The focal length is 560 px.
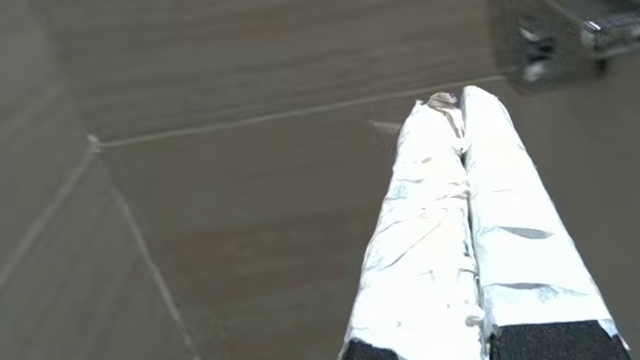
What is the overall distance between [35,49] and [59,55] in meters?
0.019

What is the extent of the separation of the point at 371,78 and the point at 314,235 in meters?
0.140

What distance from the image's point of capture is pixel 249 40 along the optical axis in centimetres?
36.8

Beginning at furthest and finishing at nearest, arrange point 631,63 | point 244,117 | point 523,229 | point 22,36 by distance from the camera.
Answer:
point 244,117
point 22,36
point 631,63
point 523,229

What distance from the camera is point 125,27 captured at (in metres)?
0.364

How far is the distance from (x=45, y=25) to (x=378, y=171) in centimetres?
23.7

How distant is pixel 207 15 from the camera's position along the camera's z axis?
1.180 ft

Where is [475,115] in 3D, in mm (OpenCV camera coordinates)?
(34, -14, 120)

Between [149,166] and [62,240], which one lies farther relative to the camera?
[149,166]

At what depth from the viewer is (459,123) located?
12.2 centimetres

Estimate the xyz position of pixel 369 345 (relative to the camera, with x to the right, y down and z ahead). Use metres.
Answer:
(0.007, 0.023, 0.078)

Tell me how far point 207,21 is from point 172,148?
0.098m

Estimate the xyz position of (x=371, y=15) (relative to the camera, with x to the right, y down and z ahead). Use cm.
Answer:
(3.4, -10.7, 35.7)

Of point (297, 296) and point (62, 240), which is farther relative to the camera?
point (297, 296)

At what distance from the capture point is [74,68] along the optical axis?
379 millimetres

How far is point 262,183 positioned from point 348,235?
81 millimetres

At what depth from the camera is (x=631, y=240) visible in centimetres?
17.0

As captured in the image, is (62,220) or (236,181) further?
(236,181)

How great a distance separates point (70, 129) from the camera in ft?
1.252

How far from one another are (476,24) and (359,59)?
8.3cm

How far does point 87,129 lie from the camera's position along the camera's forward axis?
1.319 feet

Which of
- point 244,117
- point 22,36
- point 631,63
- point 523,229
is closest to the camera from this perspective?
point 523,229

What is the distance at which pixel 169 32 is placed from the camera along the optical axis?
36.6 cm
